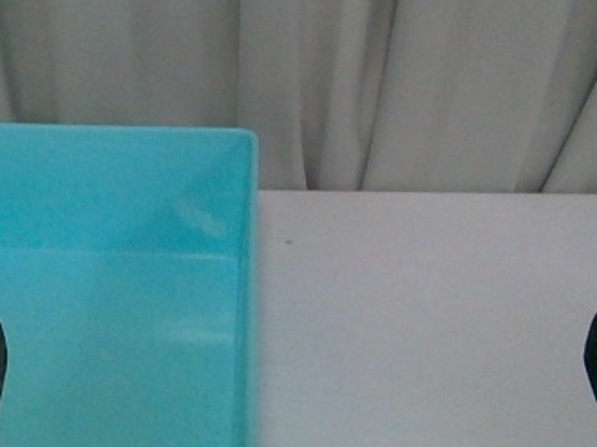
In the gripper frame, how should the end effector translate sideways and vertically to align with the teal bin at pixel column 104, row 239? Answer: Left: 9.2cm; down: 24.0cm.
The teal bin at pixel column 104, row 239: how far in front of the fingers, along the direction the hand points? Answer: 35.4cm.
